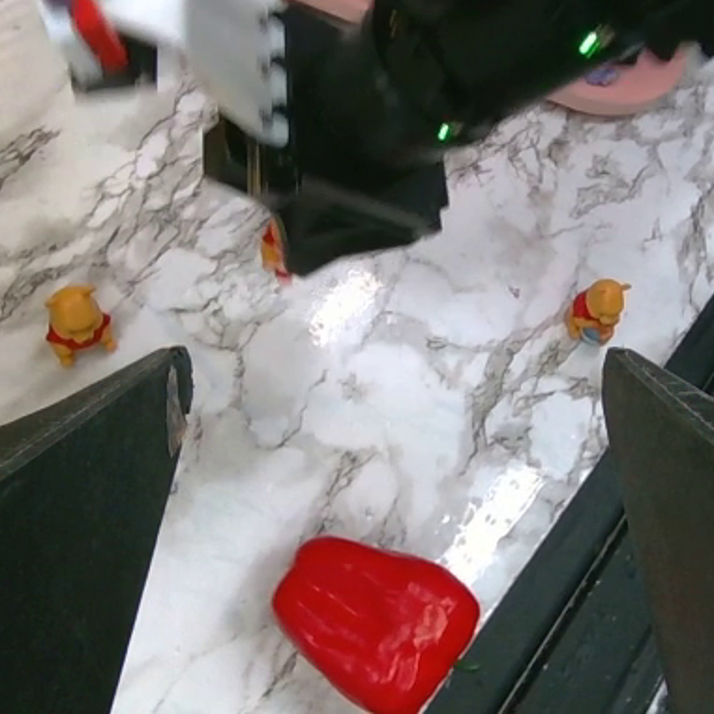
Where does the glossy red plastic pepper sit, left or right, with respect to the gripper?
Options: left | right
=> left
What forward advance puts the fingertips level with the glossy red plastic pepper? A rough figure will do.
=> 9 millimeters
